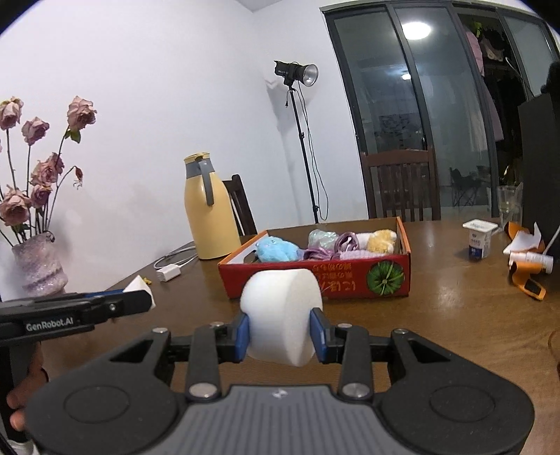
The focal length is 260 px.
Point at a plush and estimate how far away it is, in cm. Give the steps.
Location: (271, 248)
Edge pixels: (256, 249), (298, 249)
Size in pixels = 298 − 256 = 42 px
Physical size ≈ 9.0 cm
Depth = focal length × physical size / size in pixels = 260 × 9.0 / 42 = 55.7 cm
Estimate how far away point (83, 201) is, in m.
0.63
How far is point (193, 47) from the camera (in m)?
1.03
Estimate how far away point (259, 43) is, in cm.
172.3
